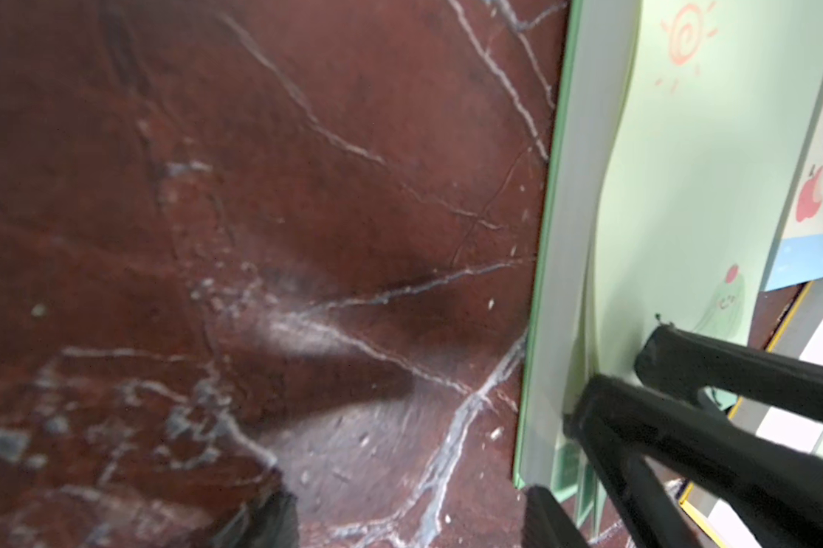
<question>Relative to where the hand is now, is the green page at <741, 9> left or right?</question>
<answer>My answer: right.</answer>
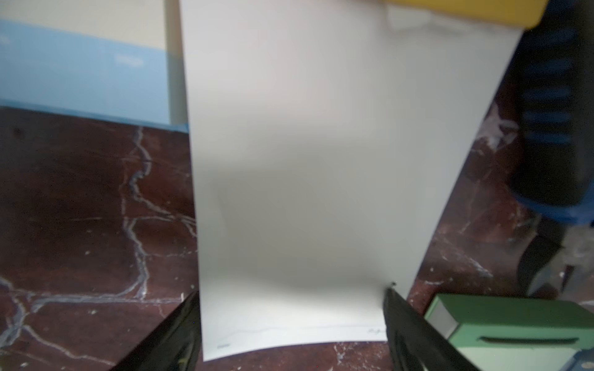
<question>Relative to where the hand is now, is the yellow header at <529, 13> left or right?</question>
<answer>My answer: right.</answer>
